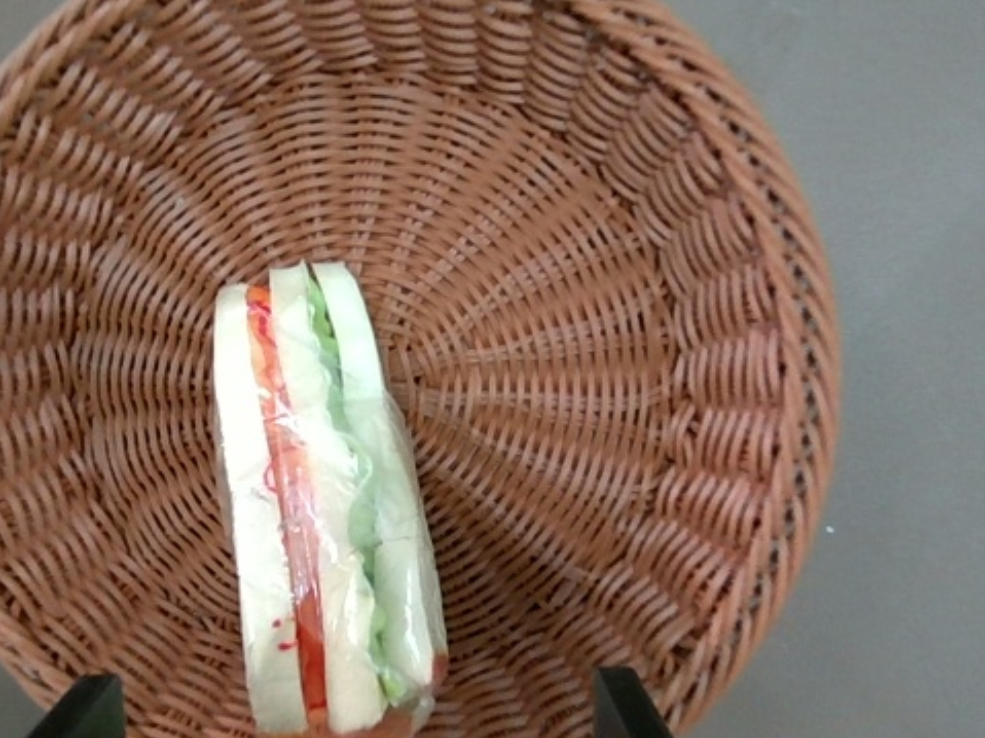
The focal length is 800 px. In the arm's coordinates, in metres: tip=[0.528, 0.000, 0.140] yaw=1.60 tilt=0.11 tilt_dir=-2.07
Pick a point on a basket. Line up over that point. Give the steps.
Basket: at (613, 297)
Where the gripper would land: (376, 586)
Gap right in the image: about 0.071 m
Gap up in the image: about 0.071 m
Image right, in the arm's axes = (cos(yaw), sin(yaw)) = (cos(1.60), sin(1.60)) = (-0.029, 1.000)
Image up, in the arm's axes = (-sin(yaw), cos(yaw)) = (-1.000, -0.029)
Move = gap right * image right + gap up * image up = 0.071 * (-0.029, 1.000) + 0.071 * (-1.000, -0.029) = (-0.073, 0.069) m
Target = tip + move = (0.528, 0.000) + (-0.073, 0.069) = (0.455, 0.069) m
Distance to move = sqrt((-0.073)^2 + 0.069^2) = 0.100 m
Lined up already (within 0.02 m)? 0.100 >= 0.02, so no
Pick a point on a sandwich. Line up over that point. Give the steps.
Sandwich: at (319, 521)
Where the gripper would land: (376, 586)
Gap right in the image: about -0.016 m
Gap up in the image: about 0.013 m
Image right, in the arm's axes = (cos(yaw), sin(yaw)) = (cos(1.60), sin(1.60)) = (-0.029, 1.000)
Image up, in the arm's axes = (-sin(yaw), cos(yaw)) = (-1.000, -0.029)
Move = gap right * image right + gap up * image up = -0.016 * (-0.029, 1.000) + 0.013 * (-1.000, -0.029) = (-0.013, -0.016) m
Target = tip + move = (0.528, 0.000) + (-0.013, -0.016) = (0.515, -0.016) m
Distance to move = sqrt((-0.013)^2 + (-0.016)^2) = 0.021 m
Lined up already (within 0.02 m)? 0.021 >= 0.02, so no
